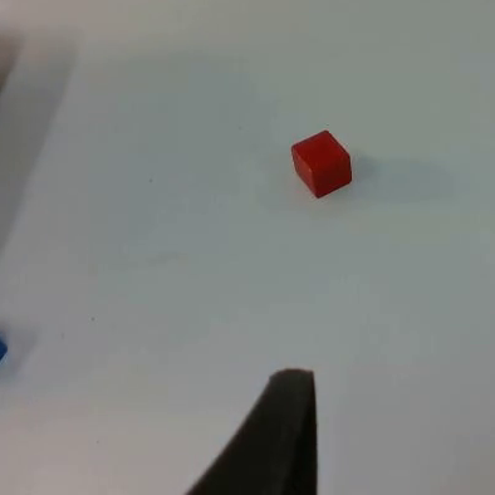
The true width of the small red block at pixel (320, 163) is 3.8 cm.
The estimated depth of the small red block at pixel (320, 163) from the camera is 49.9 cm.
